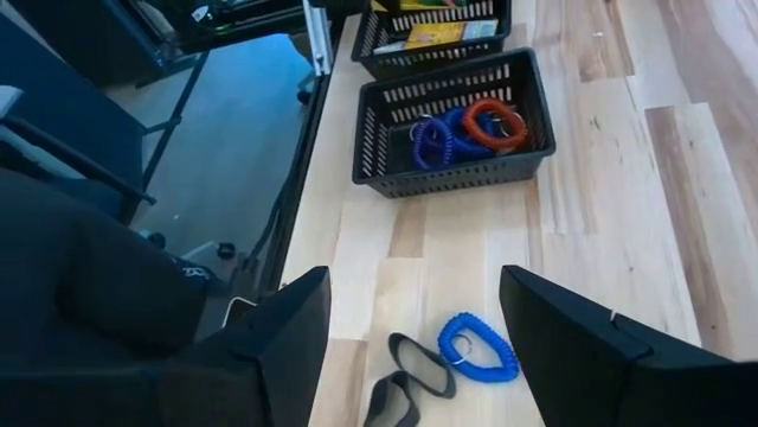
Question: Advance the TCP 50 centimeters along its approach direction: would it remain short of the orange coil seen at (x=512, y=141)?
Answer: no

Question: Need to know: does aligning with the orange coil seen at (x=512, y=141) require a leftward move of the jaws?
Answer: no

